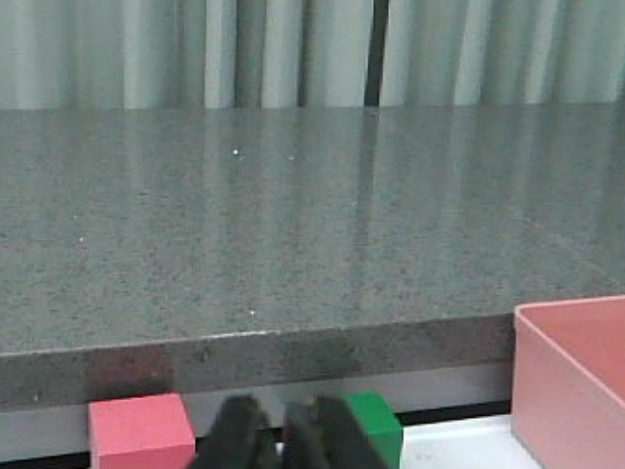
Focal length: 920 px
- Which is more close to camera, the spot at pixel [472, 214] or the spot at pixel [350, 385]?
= spot at pixel [350, 385]
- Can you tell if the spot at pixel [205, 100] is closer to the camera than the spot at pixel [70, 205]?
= no
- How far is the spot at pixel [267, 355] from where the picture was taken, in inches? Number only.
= 25.3
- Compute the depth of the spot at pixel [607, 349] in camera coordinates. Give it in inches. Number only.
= 27.8
